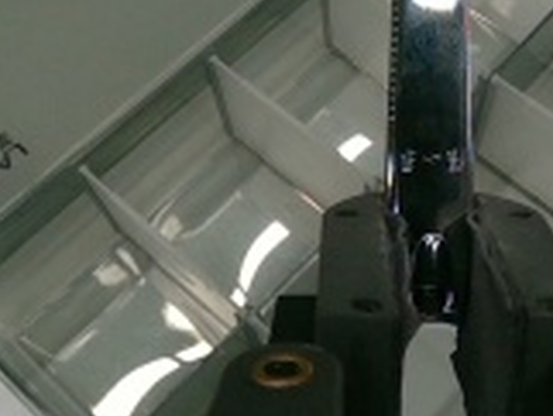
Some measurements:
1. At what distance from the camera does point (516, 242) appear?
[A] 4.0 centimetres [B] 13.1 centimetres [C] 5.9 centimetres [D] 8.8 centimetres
D
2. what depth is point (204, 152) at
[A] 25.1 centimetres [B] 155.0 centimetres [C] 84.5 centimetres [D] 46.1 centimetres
A
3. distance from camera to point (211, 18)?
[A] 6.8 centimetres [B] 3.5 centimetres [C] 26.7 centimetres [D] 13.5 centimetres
C
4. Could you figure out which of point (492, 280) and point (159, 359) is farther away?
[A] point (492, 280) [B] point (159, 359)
B
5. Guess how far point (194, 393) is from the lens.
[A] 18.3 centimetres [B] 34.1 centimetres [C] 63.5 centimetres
A
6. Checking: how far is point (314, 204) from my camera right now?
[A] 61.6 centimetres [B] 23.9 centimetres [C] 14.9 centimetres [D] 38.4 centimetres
B
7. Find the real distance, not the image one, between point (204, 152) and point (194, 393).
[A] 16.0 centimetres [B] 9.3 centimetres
B
